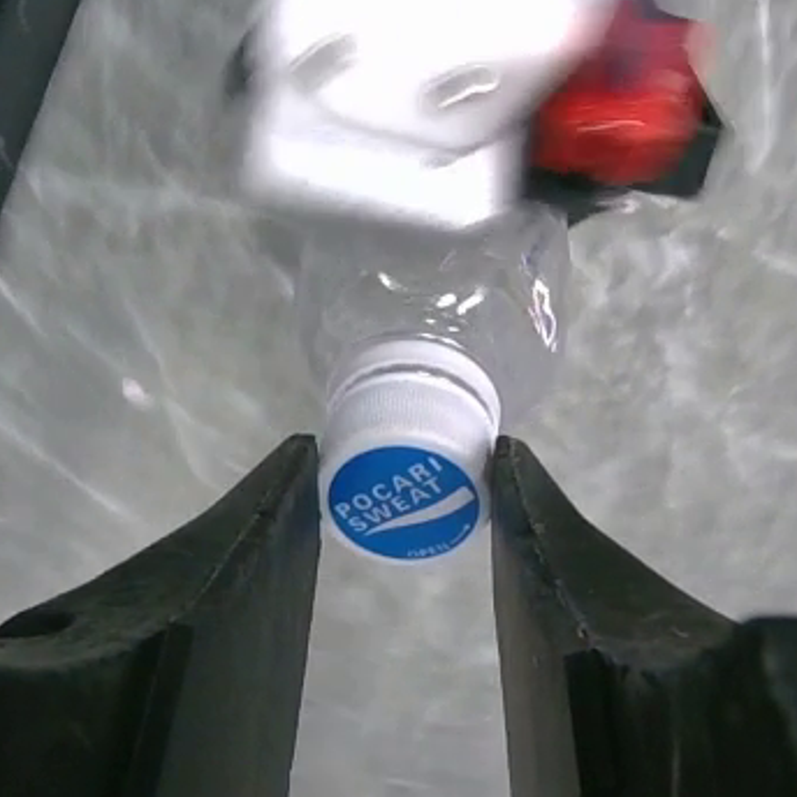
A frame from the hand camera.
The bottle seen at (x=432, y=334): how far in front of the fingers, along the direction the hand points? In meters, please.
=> 0.019 meters.
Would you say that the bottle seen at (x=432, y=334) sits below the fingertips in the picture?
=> No.
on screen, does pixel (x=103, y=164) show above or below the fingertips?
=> Above.
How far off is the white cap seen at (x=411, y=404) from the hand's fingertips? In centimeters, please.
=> 1.3 centimeters.
